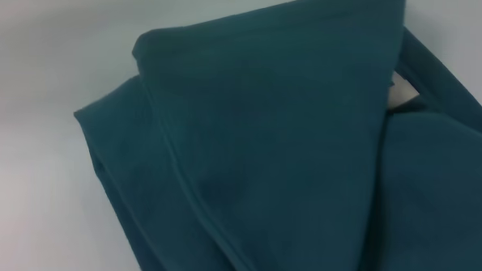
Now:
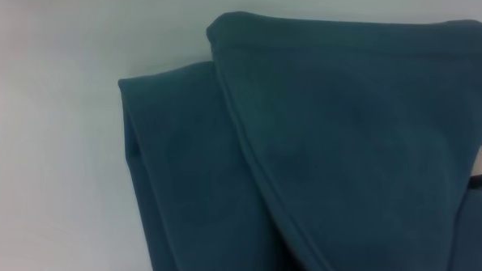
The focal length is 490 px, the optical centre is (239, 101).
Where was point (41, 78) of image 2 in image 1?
[20, 129]
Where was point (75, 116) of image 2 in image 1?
[53, 150]
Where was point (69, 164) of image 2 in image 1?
[55, 188]
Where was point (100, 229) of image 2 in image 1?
[90, 231]
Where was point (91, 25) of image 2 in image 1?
[52, 78]
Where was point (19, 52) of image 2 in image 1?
out of view
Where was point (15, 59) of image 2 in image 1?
out of view
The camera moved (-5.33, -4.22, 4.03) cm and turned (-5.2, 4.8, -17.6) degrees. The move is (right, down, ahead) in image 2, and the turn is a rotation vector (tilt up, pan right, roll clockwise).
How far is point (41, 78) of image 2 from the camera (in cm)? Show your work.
Same point in image 1: (20, 129)
Lens distortion: small
Corrected for the turn = (20, 129) rotated by (5.2, -4.8, 17.6) degrees = (-23, 8)
Shift in y = 8 - 78 = -70 px
Pixels from centre = 8 - 101 = -93 px
Depth = (focal length * move down - pixels from centre * move ahead) / shift = (490 * (-4.22) - (-93) * 4.03) / (-70) = (-2067.8 - (-374.79)) / (-70) = -1693.01 / (-70) = 24.2 cm
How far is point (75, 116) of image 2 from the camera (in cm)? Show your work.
Same point in image 1: (53, 150)
Lens distortion: small
Corrected for the turn = (53, 150) rotated by (5.2, -4.8, 17.6) degrees = (5, 40)
Shift in y = 40 - 116 = -76 px
Pixels from centre = 40 - 101 = -61 px
Depth = (focal length * move down - pixels from centre * move ahead) / shift = (490 * (-4.22) - (-61) * 4.03) / (-76) = (-2067.8 - (-245.83)) / (-76) = -1821.97 / (-76) = 24.0 cm
